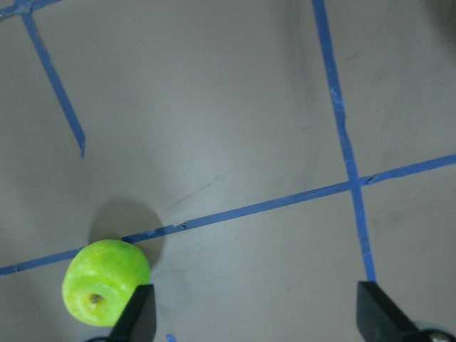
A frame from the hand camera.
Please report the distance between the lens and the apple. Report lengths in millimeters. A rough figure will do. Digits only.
296
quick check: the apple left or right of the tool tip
left
